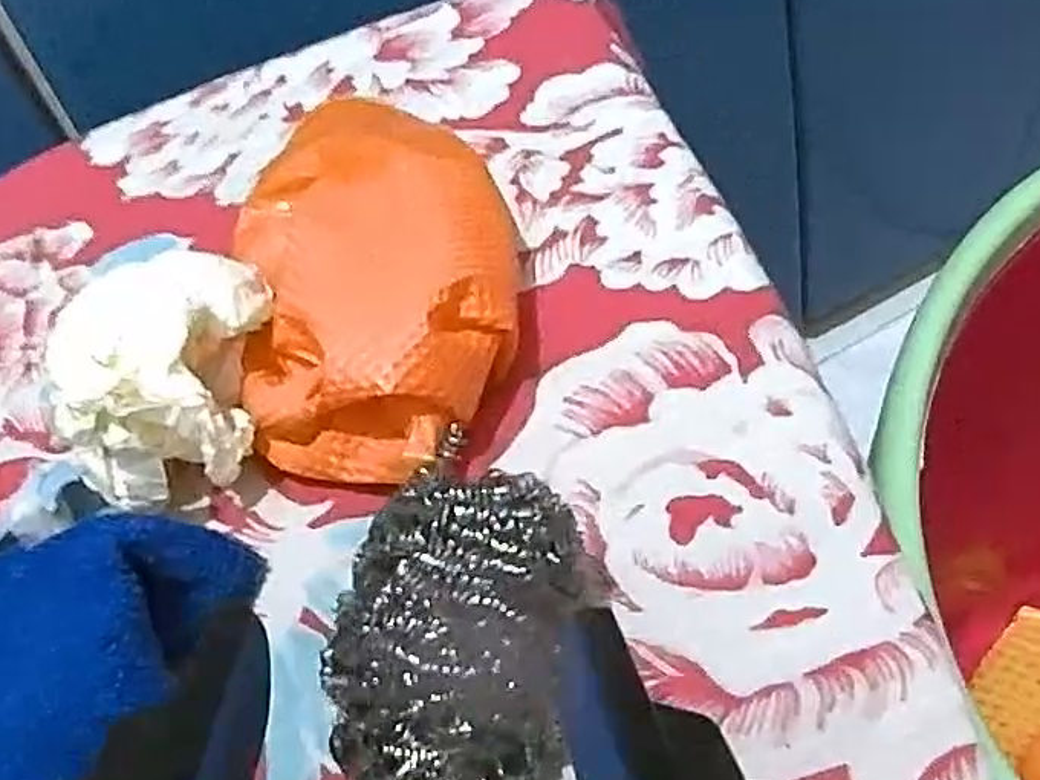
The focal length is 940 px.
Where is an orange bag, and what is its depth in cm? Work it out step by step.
Pixel: (380, 231)
Endpoints: (274, 295), (519, 286)
Apparent span = sqrt((519 - 274)^2 + (295 - 286)^2) = 245 px
Actual span: about 5.3 cm
Distance from the camera = focal length * actual span / apparent span = 940 * 5.3 / 245 = 20.3 cm
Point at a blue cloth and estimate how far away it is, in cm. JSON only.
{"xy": [31, 646], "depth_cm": 16.8}
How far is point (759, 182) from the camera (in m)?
0.680
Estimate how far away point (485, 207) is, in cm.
21.2
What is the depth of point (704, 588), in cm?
16.5
